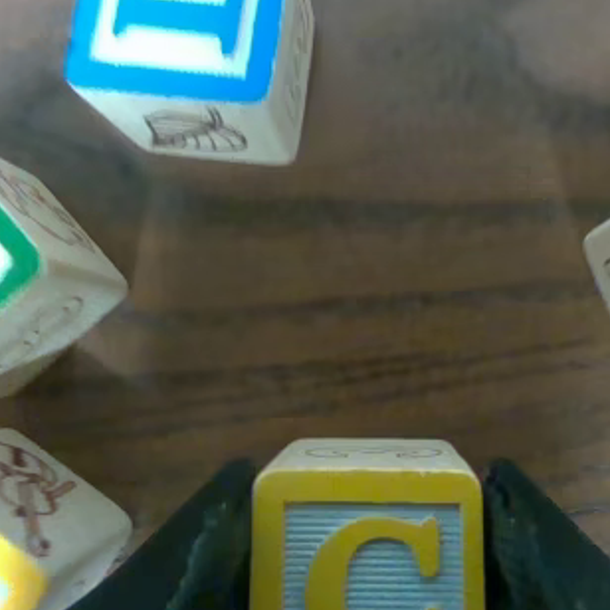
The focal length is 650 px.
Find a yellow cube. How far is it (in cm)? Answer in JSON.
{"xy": [367, 535], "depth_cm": 7.8}
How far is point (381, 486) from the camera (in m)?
0.079
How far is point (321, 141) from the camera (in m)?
0.120
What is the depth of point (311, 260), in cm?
11.6
